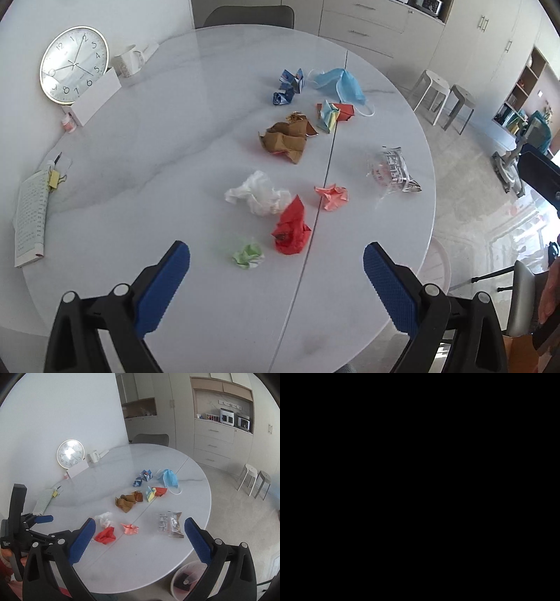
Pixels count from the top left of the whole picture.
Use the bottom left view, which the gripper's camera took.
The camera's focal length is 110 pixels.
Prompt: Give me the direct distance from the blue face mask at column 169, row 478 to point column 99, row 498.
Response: 37.0 centimetres

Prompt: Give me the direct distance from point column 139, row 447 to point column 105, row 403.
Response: 62.8 centimetres

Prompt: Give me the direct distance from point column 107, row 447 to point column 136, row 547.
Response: 106.9 centimetres

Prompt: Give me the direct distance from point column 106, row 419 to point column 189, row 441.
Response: 166.0 centimetres

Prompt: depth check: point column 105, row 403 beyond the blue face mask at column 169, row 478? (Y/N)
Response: Y

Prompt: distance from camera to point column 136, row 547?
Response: 32.1 centimetres

